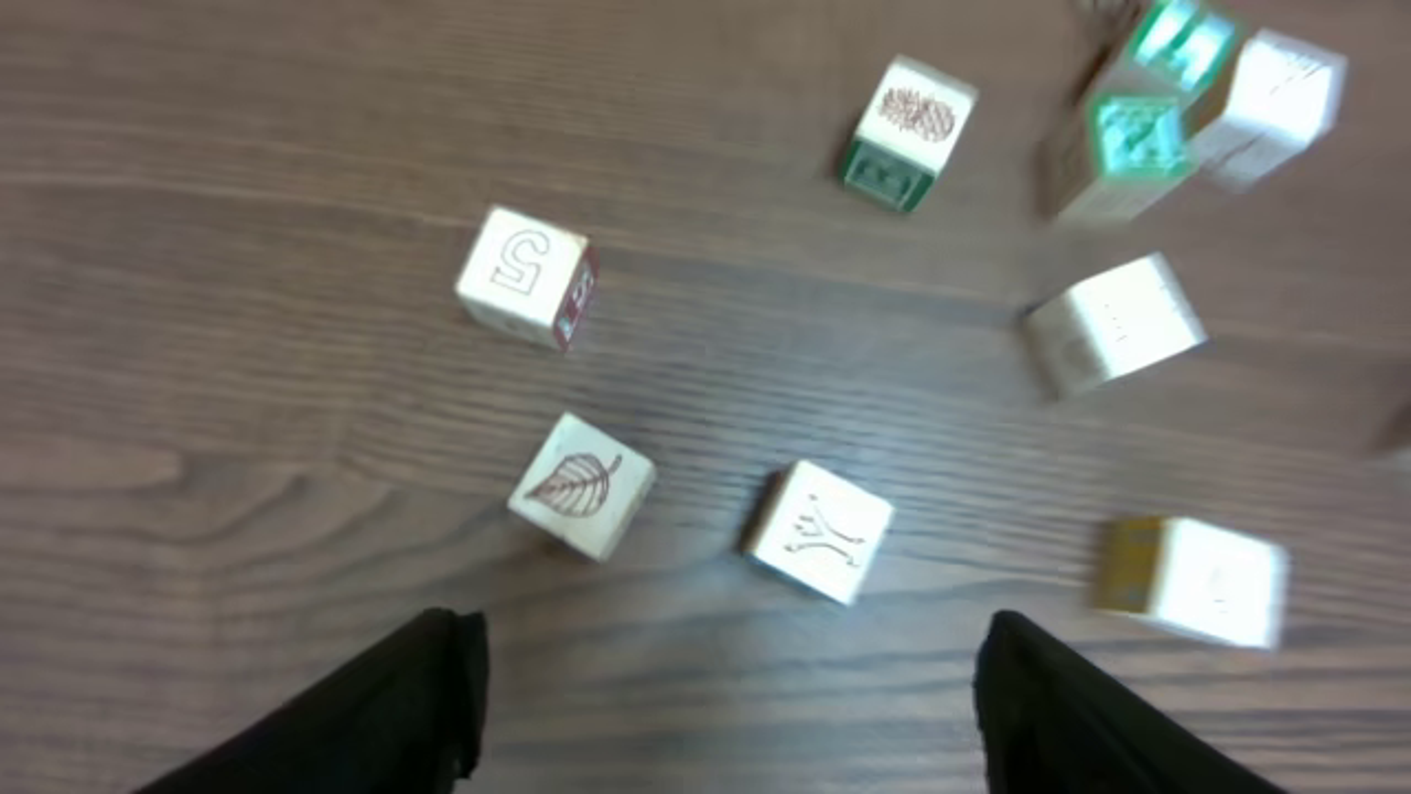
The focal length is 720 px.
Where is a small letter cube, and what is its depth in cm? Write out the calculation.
Position in the image: (816, 541)
Endpoints: (768, 504), (872, 556)
Apparent size = sqrt((872 - 768)**2 + (556 - 504)**2) = 116 px
True size ~ 3.2 cm
Distance from the camera = focal length * true size / apparent size = 720 * 3.2 / 116 = 19.9 cm
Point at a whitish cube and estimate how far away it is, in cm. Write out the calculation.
Position in the image: (1118, 323)
Endpoints: (1093, 279), (1132, 372)
Apparent size = sqrt((1132 - 1093)**2 + (372 - 279)**2) = 101 px
True size ~ 3.0 cm
Distance from the camera = focal length * true size / apparent size = 720 * 3.0 / 101 = 21.4 cm
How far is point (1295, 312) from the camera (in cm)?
25.1
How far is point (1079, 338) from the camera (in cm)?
21.9
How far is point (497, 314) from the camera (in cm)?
21.4
